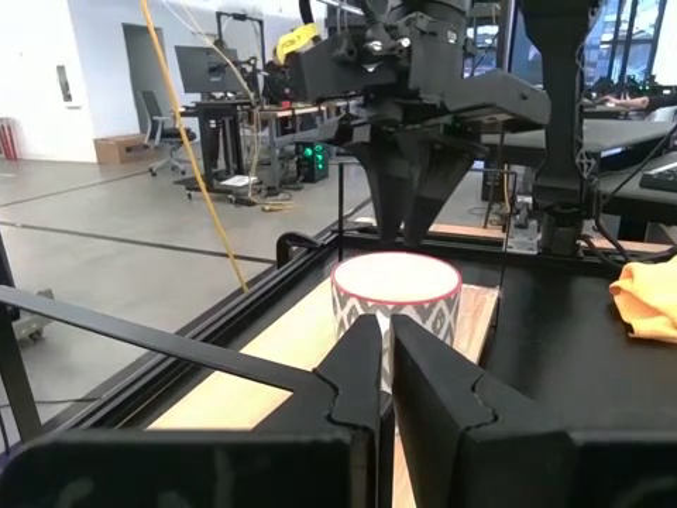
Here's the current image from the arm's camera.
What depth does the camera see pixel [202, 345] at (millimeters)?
158 millimeters.

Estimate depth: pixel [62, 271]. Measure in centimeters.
269.9 centimeters.

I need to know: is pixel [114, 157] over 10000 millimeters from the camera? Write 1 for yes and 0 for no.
0

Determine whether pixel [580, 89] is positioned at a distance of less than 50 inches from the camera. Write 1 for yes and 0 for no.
1

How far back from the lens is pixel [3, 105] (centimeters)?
537.0 centimeters.

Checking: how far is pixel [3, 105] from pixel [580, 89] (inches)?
260.0 inches.

